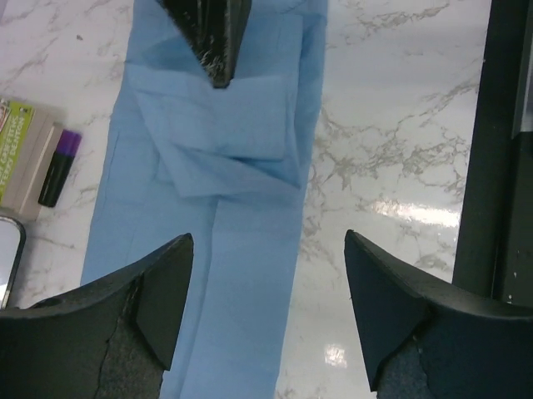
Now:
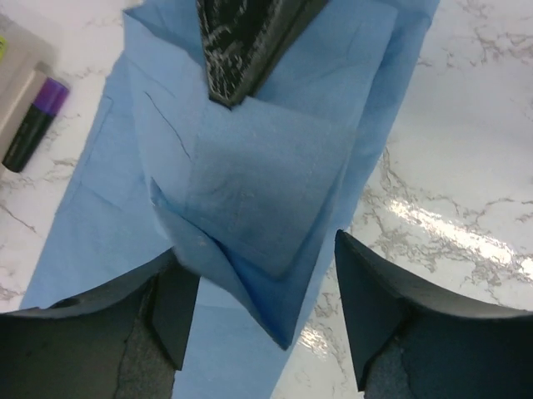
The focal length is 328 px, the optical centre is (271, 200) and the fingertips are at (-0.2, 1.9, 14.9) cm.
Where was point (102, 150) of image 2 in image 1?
[118, 167]
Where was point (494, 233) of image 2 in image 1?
[408, 140]
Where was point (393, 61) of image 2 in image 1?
[310, 50]
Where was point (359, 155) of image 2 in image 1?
[304, 115]
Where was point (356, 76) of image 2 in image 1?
[288, 65]
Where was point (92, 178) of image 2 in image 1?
[115, 190]
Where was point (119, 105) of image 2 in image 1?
[124, 132]
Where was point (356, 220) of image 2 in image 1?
[315, 161]
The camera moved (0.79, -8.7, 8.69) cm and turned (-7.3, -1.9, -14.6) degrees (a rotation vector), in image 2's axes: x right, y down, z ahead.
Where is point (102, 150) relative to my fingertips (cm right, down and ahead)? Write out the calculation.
Match in image 1: (118, 167)
Lens distortion: small
With the camera's turn undone = (118, 167) rotated by (7.3, 1.9, 14.6) degrees = (146, 88)
Disparity in y = 88 − 150 = -62 px
Pixels from centre = 88 − 200 = -112 px
Depth = (focal length × move down − pixels from centre × move ahead) / disparity = (328 × (-8.7) − (-112) × 8.69) / (-62) = (-2853.6 − (-973.28)) / (-62) = -1880.32 / (-62) = 30.3 cm
Right of the camera ≈ -15.8 cm
Down from the camera ≈ -4.7 cm
From the fingertips = (right, down, depth) − fingertips = (-15.8, -4.7, 30.3) − (-0.2, 1.9, 14.9) = (-15.6, -6.6, 15.4) cm
Between the fingers? no
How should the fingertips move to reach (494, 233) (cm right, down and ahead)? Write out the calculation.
Match in image 1: (408, 140)
Lens distortion: small
With the camera's turn undone = (408, 140) rotated by (7.3, 1.9, 14.6) degrees = (441, 135)
Disparity in y = 135 − 233 = -98 px
Pixels from centre = 135 − 200 = -65 px
Depth = (focal length × move down − pixels from centre × move ahead) / disparity = (328 × (-8.7) − (-65) × 8.69) / (-98) = (-2853.6 − (-564.85)) / (-98) = -2288.75 / (-98) = 23.4 cm
Right of the camera ≈ 16.2 cm
Down from the camera ≈ 2.4 cm
From the fingertips = (right, down, depth) − fingertips = (16.2, 2.4, 23.4) − (-0.2, 1.9, 14.9) = (16.4, 0.5, 8.5) cm
Between the fingers? no
